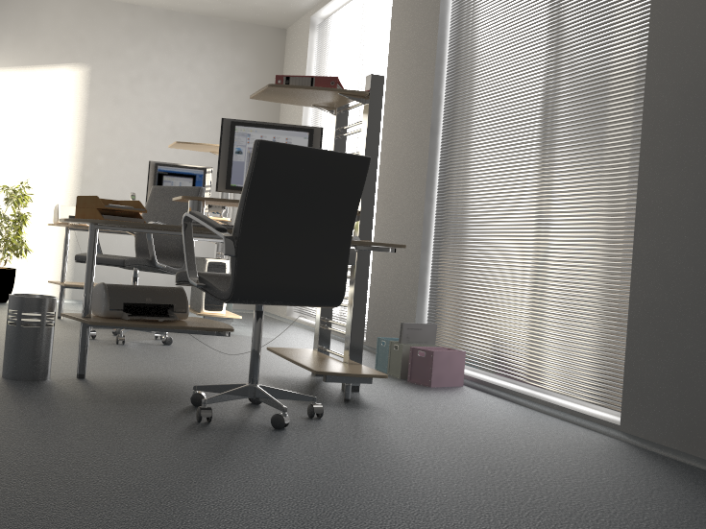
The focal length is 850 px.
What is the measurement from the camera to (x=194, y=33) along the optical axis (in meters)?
8.47

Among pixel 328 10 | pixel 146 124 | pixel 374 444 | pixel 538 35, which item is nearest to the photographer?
pixel 374 444

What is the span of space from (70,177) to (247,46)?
2.24 meters

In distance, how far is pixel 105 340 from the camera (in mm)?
5379

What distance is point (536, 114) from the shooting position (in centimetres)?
448

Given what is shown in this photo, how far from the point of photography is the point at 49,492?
84.1 inches

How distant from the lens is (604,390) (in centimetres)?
385

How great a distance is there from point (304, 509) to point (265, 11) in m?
6.79

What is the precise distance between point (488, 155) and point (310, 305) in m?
2.04

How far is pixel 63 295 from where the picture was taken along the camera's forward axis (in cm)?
647

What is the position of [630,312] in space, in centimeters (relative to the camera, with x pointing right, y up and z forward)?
(115, -20, 361)

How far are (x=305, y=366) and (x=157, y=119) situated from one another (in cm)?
512

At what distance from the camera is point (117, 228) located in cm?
386

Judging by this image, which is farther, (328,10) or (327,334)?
(328,10)

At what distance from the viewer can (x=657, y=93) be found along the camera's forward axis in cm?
354

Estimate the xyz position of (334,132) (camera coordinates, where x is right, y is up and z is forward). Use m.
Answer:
(-0.10, 0.72, 4.61)

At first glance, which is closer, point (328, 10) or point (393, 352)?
point (393, 352)

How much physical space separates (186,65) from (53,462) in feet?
21.7

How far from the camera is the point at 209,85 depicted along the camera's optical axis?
855 centimetres

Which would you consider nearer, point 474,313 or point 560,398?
point 560,398

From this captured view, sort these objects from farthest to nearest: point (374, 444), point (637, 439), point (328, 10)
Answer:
point (328, 10)
point (637, 439)
point (374, 444)

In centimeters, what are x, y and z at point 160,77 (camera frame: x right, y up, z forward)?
(-192, 187, 837)

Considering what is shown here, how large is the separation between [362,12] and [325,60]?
0.88 metres
